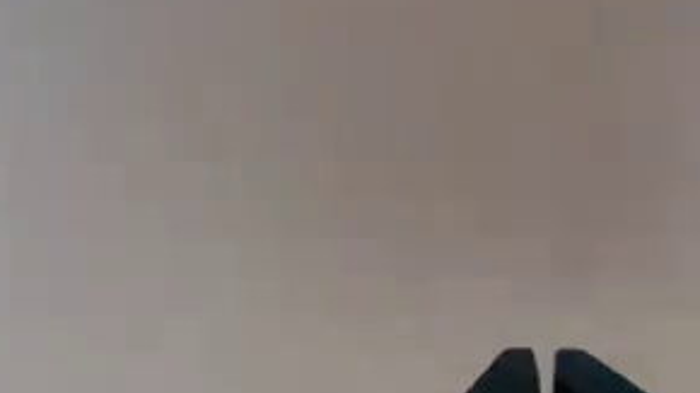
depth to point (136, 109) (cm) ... 13
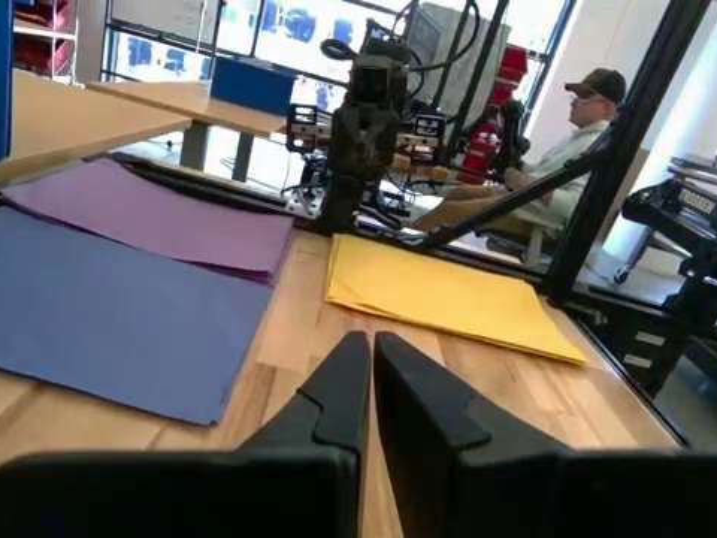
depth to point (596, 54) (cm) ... 321
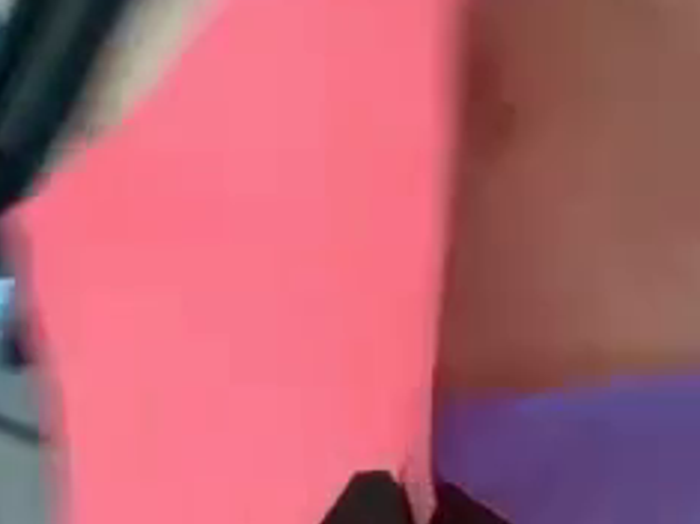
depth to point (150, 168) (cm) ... 32
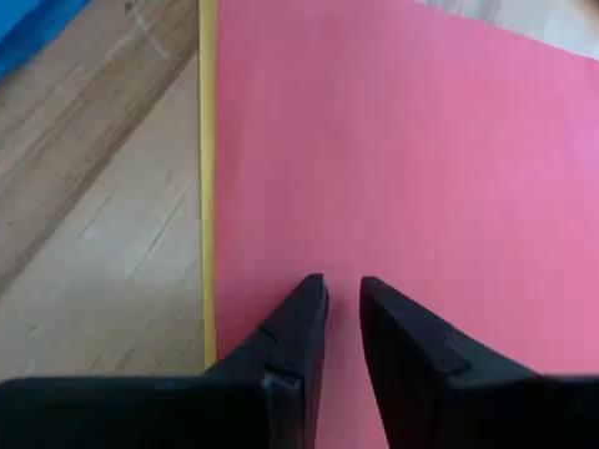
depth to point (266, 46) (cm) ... 12
